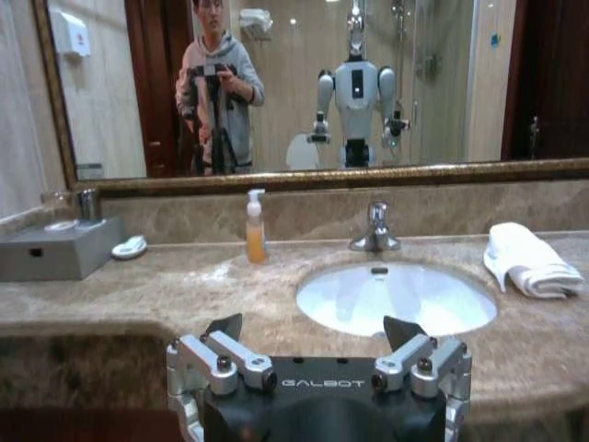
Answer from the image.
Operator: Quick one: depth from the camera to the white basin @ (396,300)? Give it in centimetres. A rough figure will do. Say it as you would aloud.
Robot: seventy centimetres
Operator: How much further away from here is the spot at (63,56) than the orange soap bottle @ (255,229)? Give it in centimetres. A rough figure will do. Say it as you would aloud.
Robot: twenty-two centimetres
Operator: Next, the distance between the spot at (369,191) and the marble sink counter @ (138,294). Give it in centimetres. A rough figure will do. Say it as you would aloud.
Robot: sixty centimetres
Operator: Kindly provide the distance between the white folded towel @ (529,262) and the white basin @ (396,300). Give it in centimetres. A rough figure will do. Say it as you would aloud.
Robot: twenty-six centimetres
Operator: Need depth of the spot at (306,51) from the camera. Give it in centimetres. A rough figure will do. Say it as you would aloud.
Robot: two hundred sixty-nine centimetres
